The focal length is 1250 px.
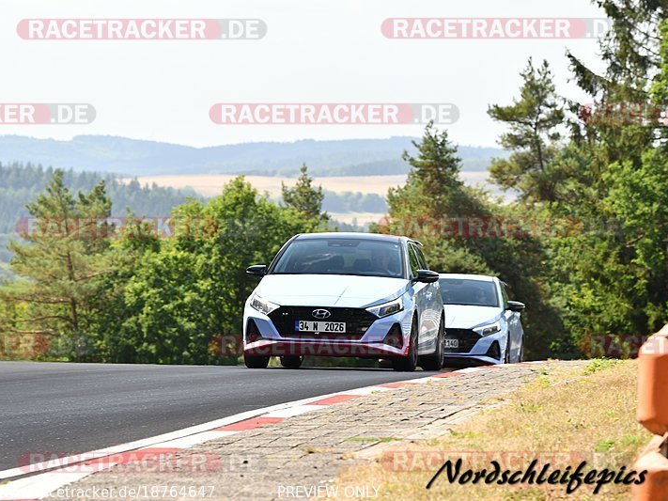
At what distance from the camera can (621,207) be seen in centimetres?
5177

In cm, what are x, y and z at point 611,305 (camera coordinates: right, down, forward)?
(1234, 243, 5565)

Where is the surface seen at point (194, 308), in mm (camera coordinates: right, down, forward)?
(-8616, 3610, 77340)

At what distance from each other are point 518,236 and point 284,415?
63060 mm

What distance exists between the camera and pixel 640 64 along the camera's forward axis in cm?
5334

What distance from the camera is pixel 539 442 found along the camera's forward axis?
6.92m

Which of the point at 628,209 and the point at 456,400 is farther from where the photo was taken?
the point at 628,209

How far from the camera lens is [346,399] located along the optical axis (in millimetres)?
10665

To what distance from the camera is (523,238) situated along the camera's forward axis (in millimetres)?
71608

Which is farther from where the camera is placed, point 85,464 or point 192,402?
point 192,402

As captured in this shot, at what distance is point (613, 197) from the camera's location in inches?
2070

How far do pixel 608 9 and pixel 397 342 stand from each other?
1655 inches

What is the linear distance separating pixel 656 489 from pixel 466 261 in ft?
205

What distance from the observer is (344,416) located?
29.5 feet

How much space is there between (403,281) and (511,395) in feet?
19.4

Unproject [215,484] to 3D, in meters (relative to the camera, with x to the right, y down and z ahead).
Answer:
(-0.58, 1.15, 6.13)

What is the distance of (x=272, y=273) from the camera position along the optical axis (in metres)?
16.5

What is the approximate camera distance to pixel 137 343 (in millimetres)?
78512

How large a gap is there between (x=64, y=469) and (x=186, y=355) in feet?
229

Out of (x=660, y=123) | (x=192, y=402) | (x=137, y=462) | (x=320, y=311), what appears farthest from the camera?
(x=660, y=123)

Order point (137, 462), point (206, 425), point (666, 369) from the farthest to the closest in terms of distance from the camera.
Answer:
point (206, 425) → point (137, 462) → point (666, 369)

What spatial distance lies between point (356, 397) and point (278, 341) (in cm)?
464

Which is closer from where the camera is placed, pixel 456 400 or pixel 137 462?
pixel 137 462
